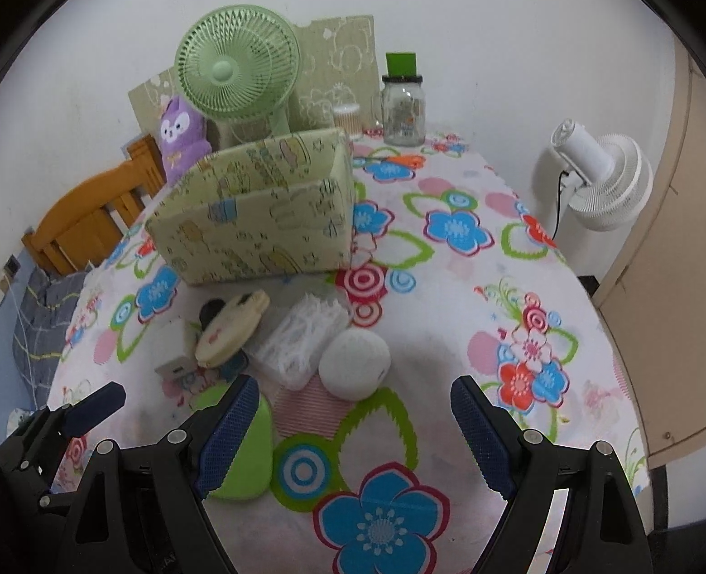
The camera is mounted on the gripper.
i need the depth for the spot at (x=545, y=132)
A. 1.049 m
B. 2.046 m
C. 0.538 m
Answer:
C.
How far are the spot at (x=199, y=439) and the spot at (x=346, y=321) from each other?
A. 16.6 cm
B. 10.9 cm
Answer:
A.
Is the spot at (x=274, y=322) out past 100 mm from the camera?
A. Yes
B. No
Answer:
A.
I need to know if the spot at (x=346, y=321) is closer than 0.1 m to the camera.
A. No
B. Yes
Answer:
A.
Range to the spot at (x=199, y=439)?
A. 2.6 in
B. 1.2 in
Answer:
A.
